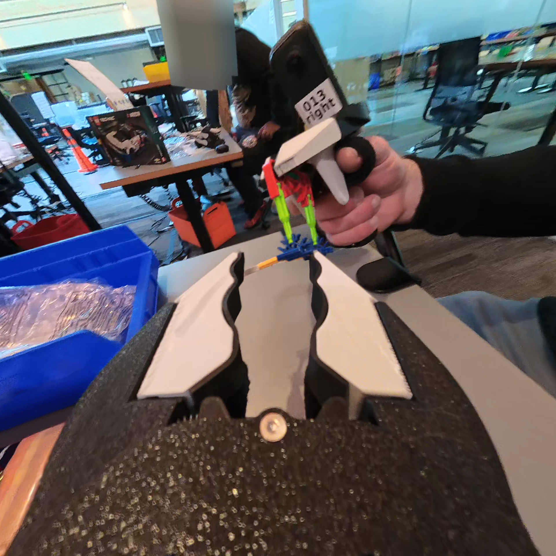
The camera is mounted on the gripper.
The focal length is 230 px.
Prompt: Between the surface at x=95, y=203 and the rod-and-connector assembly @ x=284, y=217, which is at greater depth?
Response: the surface at x=95, y=203

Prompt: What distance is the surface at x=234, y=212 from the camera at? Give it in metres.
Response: 2.240m

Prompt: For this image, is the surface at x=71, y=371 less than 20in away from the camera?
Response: yep

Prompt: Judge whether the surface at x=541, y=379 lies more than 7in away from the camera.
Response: yep

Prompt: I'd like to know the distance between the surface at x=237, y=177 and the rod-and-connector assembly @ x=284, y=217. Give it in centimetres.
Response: 162.7cm

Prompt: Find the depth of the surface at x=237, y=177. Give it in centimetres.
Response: 160.3cm

